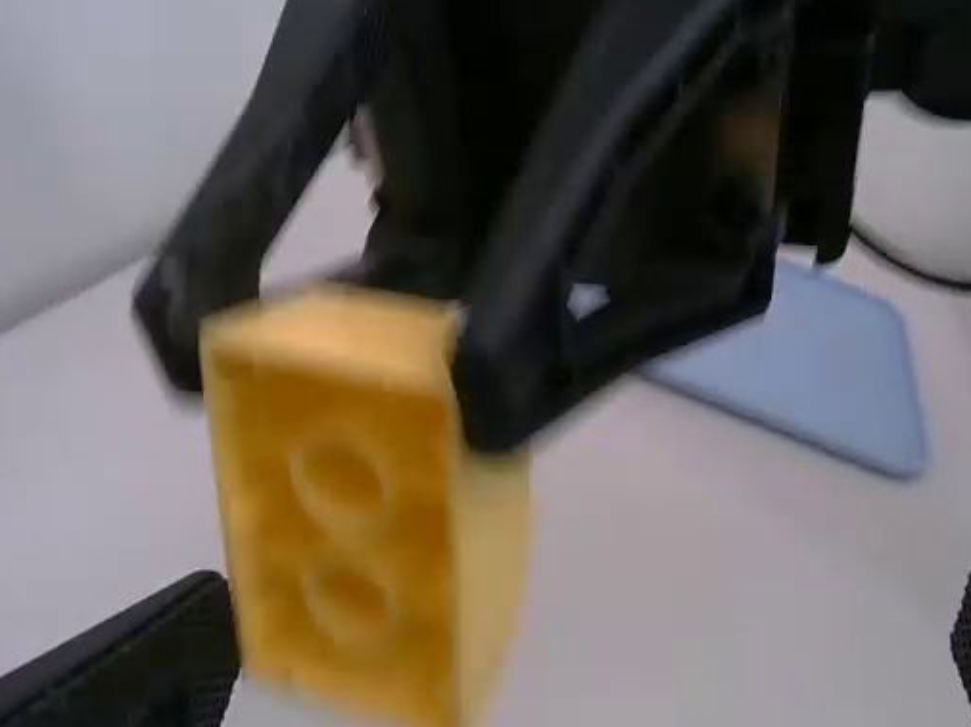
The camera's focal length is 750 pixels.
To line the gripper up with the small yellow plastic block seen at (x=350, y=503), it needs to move 1 inch left.
